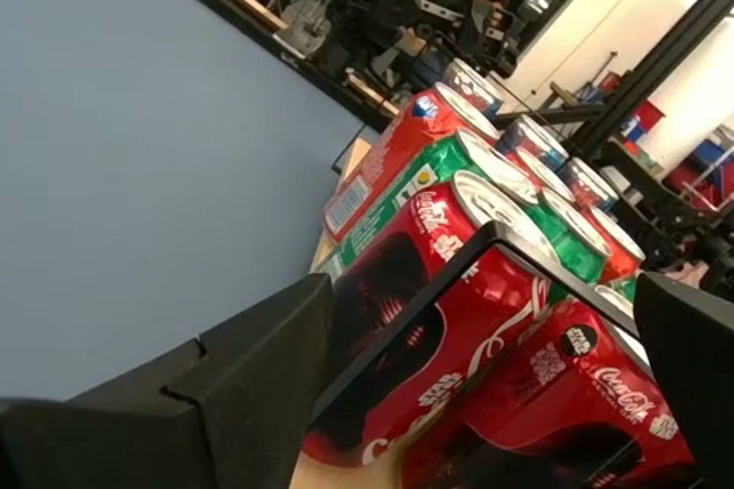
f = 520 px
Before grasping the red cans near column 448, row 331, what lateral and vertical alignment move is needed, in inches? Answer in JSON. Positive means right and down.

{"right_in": -0.2, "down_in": 1.8}

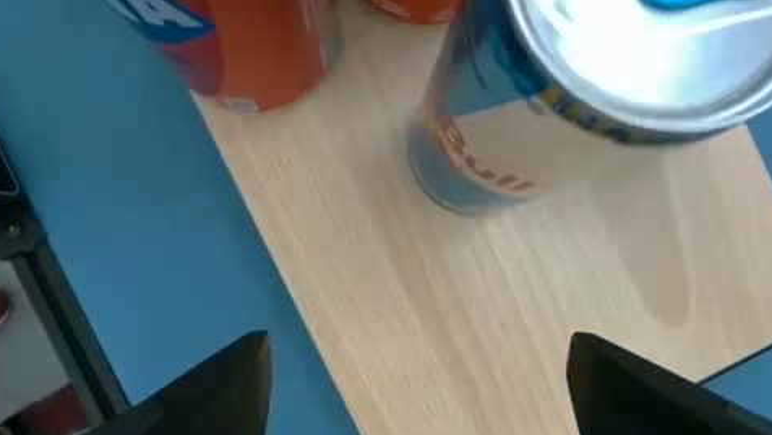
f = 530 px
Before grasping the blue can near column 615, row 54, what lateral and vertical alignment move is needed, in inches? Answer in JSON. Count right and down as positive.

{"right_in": 0.9, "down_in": -2.3}

